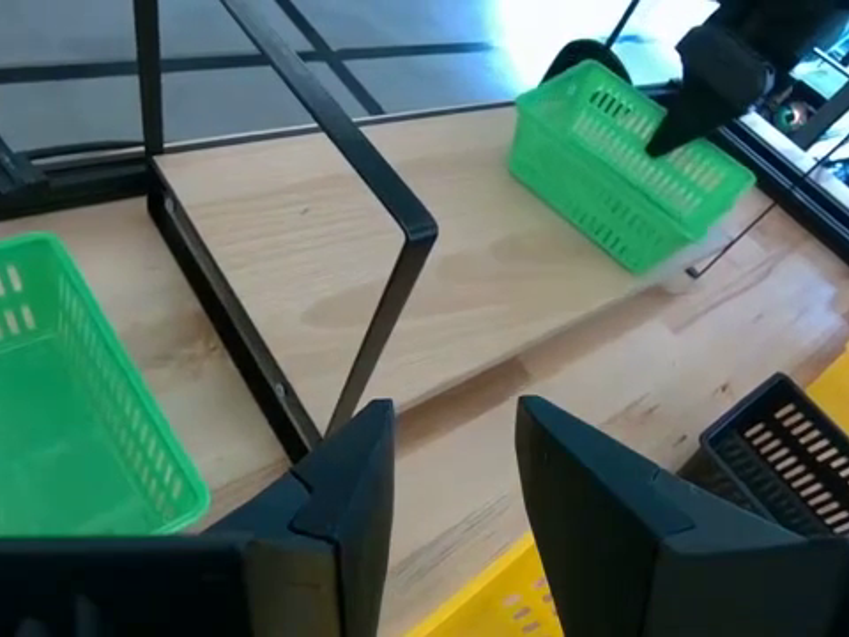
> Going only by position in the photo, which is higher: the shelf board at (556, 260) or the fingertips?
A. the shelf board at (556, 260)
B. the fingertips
A
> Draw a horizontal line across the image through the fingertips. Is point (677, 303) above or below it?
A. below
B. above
B
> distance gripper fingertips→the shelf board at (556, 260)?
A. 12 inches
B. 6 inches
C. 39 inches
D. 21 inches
A
